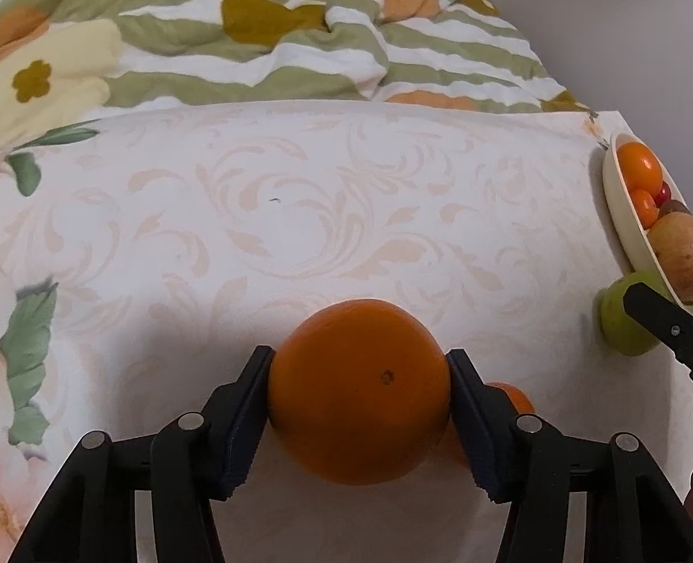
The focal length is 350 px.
How far away does the spot at pixel column 116, row 419 sit from the point where this was shot?
103mm
Depth of the spot at pixel column 466, row 195 from the viewer?
184mm
What's the z-distance of the spot at pixel column 560, row 333 from the camera?
174mm
What distance is there between the spot at pixel column 528, row 44 and the spot at pixel column 560, row 333?
877mm
what depth is the spot at pixel column 516, row 194 at
198mm
In terms of distance from the camera, by what margin does the spot at pixel column 528, row 44 exceed the spot at pixel column 159, row 516?
619mm
Between the spot at pixel column 478, row 316 and the spot at pixel column 516, row 194, how far is it?
92mm
Check: the spot at pixel column 478, row 316 nearer than 80mm to camera? (Y/N)
N
